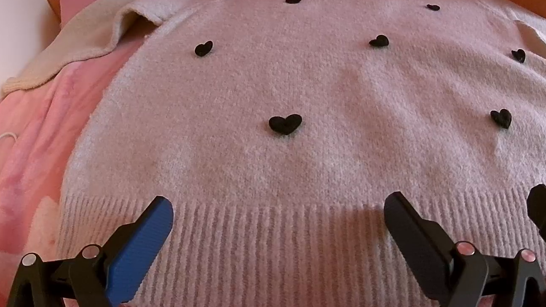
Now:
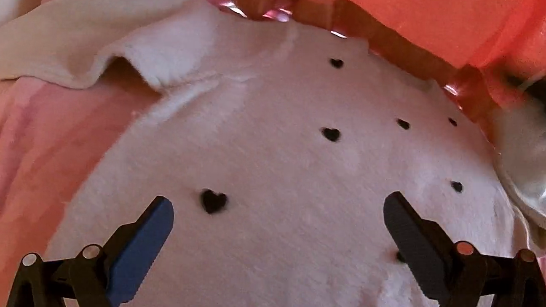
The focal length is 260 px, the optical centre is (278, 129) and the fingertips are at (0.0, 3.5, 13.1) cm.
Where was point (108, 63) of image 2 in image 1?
[124, 23]
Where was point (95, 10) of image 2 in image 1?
[105, 8]
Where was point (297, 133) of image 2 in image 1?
[267, 7]
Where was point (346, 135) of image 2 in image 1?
out of view
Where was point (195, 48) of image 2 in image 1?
out of view
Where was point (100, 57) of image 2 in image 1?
[115, 21]
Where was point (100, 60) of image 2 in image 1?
[115, 22]
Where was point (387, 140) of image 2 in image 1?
out of view
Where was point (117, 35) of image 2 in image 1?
[124, 5]
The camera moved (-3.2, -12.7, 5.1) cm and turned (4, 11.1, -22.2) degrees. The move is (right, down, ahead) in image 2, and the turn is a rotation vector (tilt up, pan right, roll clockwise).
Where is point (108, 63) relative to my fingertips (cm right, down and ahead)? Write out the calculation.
Same point in image 1: (124, 23)
Lens distortion: too large to triangulate
Depth by eye ≈ 19.2 cm
Right of the camera ≈ -15.3 cm
Down from the camera ≈ -5.9 cm
From the fingertips = (right, down, depth) - fingertips = (-15.3, -5.9, 19.2) - (0.0, 3.5, 13.1) = (-15.3, -9.4, 6.1) cm
Between the fingers? no
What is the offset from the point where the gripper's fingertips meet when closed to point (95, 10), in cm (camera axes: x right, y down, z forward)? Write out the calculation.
Same point in image 1: (105, 8)
Lens distortion: too large to triangulate
Depth by eye ≈ 19.8 cm
Right of the camera ≈ -19.0 cm
Down from the camera ≈ -12.3 cm
From the fingertips = (right, down, depth) - fingertips = (-19.0, -12.3, 19.8) - (0.0, 3.5, 13.1) = (-19.0, -15.8, 6.7) cm
Between the fingers? no
